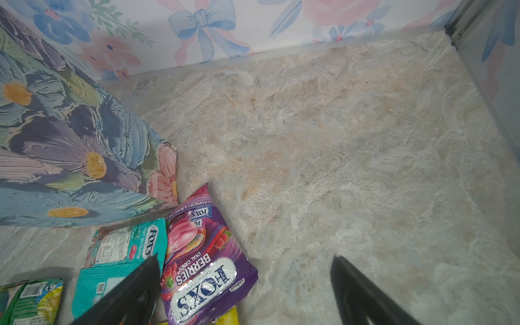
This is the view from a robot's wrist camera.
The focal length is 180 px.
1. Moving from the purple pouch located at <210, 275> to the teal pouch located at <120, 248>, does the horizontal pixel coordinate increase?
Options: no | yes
no
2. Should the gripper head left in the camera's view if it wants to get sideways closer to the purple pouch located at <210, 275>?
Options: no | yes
yes
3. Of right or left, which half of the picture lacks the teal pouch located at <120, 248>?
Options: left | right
right
